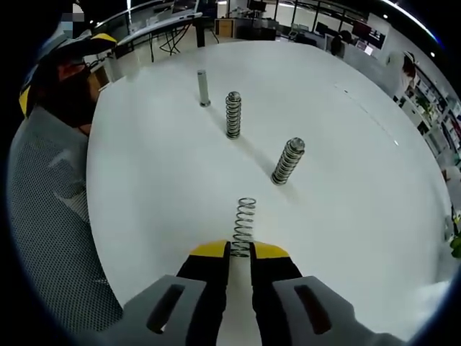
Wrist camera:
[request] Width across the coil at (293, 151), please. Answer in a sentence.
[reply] For the coil at (293, 151), the width is 14 millimetres.
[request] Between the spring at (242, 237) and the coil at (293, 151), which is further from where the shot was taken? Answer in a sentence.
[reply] When the coil at (293, 151) and the spring at (242, 237) are compared by camera distance, the farther is the spring.
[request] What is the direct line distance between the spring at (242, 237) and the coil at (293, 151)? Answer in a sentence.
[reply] The direct distance between the spring at (242, 237) and the coil at (293, 151) works out to 84 millimetres.
